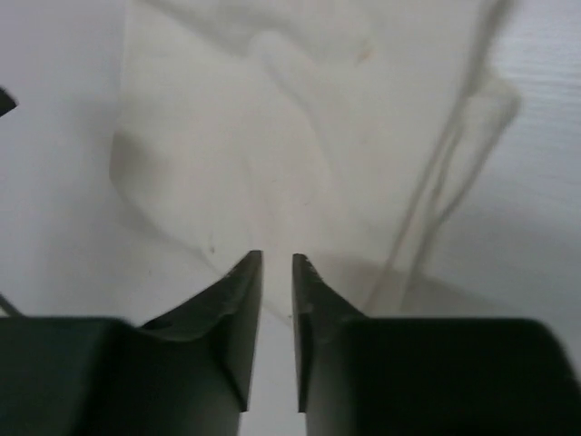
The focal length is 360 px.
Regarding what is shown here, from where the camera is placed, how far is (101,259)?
0.416 m

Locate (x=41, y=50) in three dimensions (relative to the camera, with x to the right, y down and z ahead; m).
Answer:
(-0.293, -0.203, 0.413)

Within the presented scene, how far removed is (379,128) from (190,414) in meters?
0.197

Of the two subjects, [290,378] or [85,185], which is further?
[85,185]

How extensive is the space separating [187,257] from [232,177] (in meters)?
0.096

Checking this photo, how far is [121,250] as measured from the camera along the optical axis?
15.40 inches

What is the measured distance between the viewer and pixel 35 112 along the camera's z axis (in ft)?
1.448

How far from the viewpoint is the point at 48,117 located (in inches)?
16.86

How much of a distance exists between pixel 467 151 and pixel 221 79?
190 mm

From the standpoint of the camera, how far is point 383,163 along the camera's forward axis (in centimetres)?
22.4

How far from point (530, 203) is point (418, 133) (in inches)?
2.80

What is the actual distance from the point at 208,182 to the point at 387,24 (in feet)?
0.591

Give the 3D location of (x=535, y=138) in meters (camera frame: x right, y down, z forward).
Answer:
(0.126, -0.044, 0.181)

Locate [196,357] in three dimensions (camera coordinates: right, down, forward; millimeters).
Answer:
(-18, 26, 69)

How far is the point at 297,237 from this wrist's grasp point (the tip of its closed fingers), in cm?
11.8

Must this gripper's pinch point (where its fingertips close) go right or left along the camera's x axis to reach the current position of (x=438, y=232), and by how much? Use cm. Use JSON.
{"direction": "right", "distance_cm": 9.5}

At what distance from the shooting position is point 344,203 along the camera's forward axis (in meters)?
0.242

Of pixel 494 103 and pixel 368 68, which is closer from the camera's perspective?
pixel 494 103

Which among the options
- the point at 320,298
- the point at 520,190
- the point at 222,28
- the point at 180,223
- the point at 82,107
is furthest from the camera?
the point at 82,107

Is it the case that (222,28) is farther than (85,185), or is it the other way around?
(85,185)

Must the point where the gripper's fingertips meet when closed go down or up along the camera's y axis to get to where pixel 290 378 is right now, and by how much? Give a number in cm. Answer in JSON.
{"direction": "down", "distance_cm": 11.1}

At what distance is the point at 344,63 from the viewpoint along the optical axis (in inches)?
8.95

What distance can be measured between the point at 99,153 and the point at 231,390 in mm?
356

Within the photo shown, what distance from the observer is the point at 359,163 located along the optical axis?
233 millimetres

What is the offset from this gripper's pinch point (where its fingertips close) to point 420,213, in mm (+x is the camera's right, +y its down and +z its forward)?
(86, -22, 68)

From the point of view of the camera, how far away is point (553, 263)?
18.5 centimetres

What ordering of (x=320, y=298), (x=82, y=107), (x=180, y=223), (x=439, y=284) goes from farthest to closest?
(x=82, y=107)
(x=180, y=223)
(x=439, y=284)
(x=320, y=298)
